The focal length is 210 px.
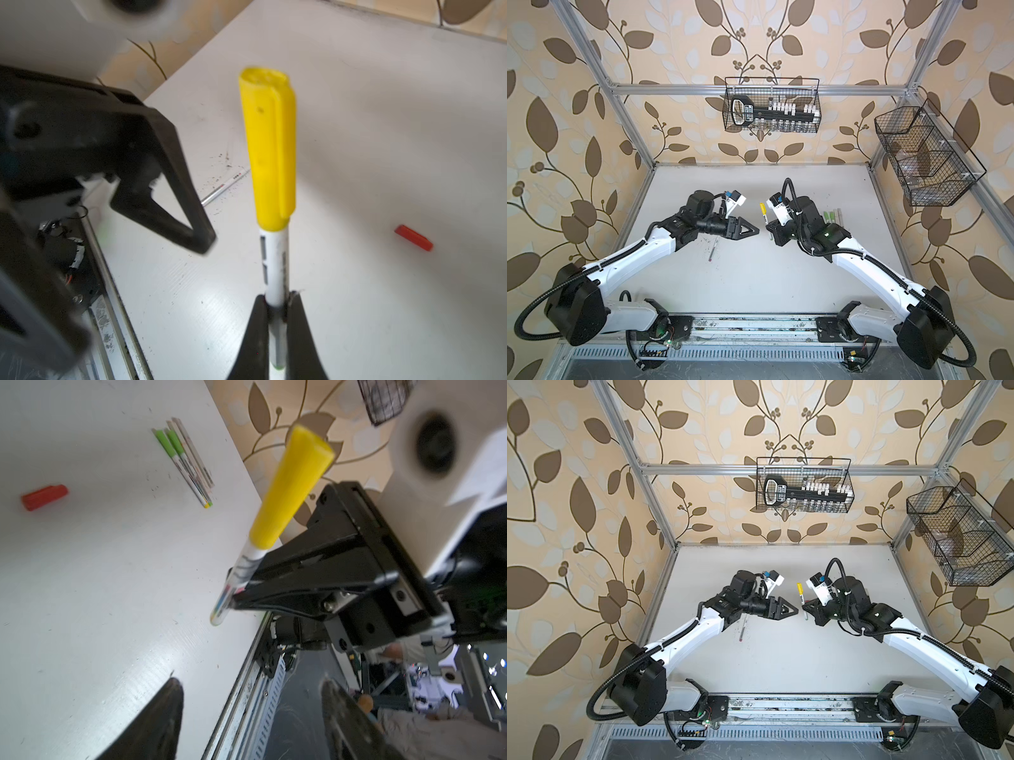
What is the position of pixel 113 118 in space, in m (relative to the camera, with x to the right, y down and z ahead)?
(-0.072, -0.035, 0.119)

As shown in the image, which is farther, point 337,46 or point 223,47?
point 223,47

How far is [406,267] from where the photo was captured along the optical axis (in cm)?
24.2

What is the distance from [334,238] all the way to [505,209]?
0.205 m

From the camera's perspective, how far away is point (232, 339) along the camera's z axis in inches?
11.22

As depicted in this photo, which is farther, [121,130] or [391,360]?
[391,360]

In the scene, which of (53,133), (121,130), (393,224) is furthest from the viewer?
(393,224)

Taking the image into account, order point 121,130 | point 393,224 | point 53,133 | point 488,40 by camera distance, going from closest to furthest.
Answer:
point 53,133 → point 121,130 → point 393,224 → point 488,40

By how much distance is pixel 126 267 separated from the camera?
0.391m

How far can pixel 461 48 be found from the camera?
0.325 metres

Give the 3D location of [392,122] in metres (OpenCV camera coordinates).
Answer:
(0.224, -0.101, 0.318)

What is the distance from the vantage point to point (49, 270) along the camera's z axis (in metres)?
0.069

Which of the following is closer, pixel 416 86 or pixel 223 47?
pixel 416 86

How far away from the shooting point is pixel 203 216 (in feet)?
0.421

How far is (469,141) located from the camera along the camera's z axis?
10.52 inches

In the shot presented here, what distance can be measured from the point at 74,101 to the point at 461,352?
0.363 meters

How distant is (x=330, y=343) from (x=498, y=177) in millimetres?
288

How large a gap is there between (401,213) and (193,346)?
0.325 metres

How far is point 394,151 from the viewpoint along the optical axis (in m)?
0.299

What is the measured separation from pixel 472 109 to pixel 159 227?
0.432 metres

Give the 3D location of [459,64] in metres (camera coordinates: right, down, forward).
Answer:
(0.344, -0.196, 0.315)

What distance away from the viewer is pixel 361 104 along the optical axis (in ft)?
1.148

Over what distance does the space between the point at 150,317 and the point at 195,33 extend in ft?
2.201
